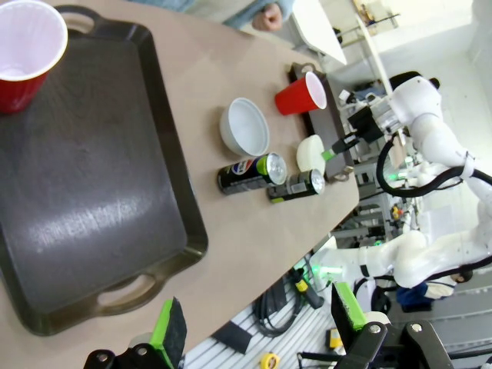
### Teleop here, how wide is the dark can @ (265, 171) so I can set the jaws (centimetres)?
The real-world width of the dark can @ (265, 171) is close to 5.0 centimetres.

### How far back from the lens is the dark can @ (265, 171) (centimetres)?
Seen from the camera, the dark can @ (265, 171) lies at a depth of 43.7 centimetres.

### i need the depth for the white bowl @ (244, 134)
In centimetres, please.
Measured from the camera, the white bowl @ (244, 134) is 56.9 centimetres away.

